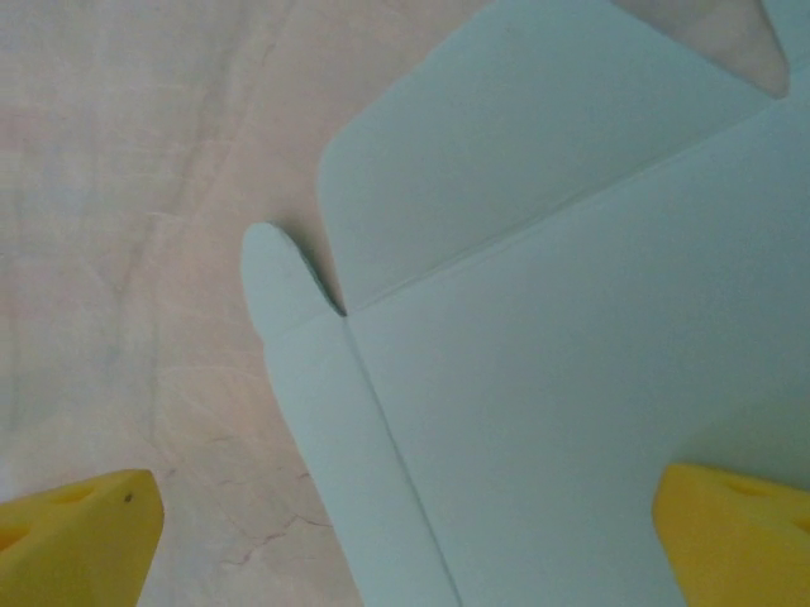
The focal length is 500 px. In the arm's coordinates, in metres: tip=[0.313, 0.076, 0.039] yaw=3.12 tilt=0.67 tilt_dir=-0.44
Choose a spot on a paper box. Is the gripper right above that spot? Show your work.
Paper box: pixel (544, 380)
Going straight down, the gripper lands at: (479, 435)
Offset right in the image: about 0.015 m
Offset up in the image: about 0.016 m
Image right, in the arm's axes = (cos(yaw), sin(yaw)) = (cos(3.12), sin(3.12)) = (-1.000, 0.022)
Image up, in the arm's axes = (-sin(yaw), cos(yaw)) = (-0.022, -1.000)
Move = offset right * image right + offset up * image up = 0.015 * (-1.000, 0.022) + 0.016 * (-0.022, -1.000) = (-0.015, -0.016) m
Target = tip + move = (0.313, 0.076) + (-0.015, -0.016) = (0.298, 0.060) m
Length of the move = sqrt((-0.015)^2 + (-0.016)^2) = 0.022 m
Lined up (within 0.02 m)? 0.022 >= 0.02, so no
